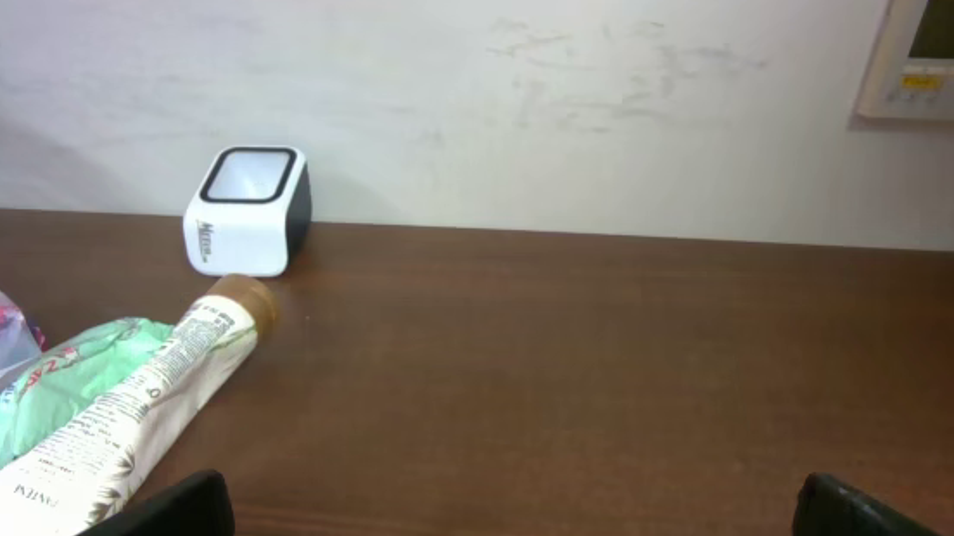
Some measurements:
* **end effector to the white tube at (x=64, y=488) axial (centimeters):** 12.8
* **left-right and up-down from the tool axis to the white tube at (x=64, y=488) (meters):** left by 0.210, down by 0.120
